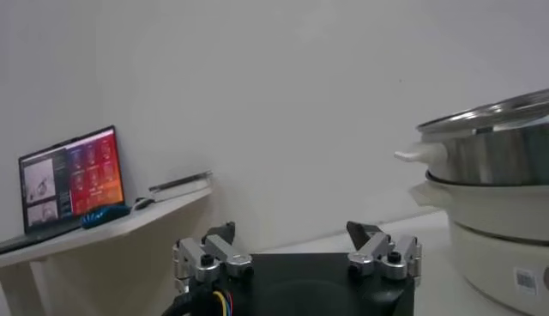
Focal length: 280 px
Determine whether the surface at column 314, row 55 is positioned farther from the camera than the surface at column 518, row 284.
Yes.

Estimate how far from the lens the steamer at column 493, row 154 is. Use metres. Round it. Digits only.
0.28

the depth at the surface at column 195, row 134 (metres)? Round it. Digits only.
0.74

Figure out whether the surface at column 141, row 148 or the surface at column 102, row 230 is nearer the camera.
surface at column 102, row 230

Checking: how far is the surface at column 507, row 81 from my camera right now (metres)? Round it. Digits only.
0.64

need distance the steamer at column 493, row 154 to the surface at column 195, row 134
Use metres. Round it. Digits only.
0.63

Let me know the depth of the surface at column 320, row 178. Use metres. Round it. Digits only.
0.71

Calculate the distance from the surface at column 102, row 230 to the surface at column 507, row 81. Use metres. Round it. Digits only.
0.87

